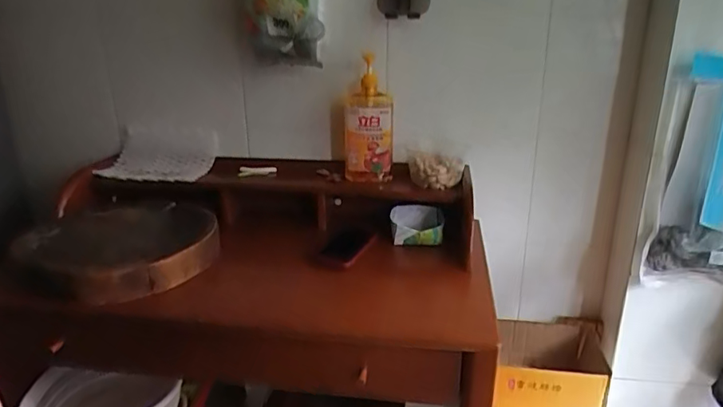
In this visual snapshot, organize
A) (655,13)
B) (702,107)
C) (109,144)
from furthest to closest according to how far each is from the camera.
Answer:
(655,13), (109,144), (702,107)

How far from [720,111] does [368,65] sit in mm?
674

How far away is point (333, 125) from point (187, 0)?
0.426 metres

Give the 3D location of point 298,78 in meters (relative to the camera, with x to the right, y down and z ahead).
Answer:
(-0.135, -0.266, 1.112)

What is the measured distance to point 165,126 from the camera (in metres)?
1.250

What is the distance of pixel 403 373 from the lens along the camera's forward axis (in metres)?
0.779

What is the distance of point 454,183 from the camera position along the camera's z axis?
1.080m

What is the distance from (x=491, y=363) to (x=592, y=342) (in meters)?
0.572

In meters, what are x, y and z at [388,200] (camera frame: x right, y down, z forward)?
(0.057, -0.006, 1.109)

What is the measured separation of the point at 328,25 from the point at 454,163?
0.411 meters

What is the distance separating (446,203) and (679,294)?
20.04 inches

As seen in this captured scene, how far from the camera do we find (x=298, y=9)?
3.324 feet

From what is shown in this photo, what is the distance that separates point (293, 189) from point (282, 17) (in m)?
0.359

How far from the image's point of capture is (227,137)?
121.8cm

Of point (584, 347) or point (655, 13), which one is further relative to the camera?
point (655, 13)

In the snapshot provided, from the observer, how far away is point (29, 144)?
1194mm

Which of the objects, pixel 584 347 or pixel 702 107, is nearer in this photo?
pixel 702 107

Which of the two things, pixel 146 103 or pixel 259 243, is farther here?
pixel 146 103

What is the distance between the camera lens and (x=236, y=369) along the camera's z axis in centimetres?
83.7

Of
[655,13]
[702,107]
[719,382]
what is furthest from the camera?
[655,13]

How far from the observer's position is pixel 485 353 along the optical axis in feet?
2.440

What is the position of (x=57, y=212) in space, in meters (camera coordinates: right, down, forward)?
(-0.651, 0.020, 1.118)

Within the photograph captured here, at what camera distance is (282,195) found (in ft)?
3.771
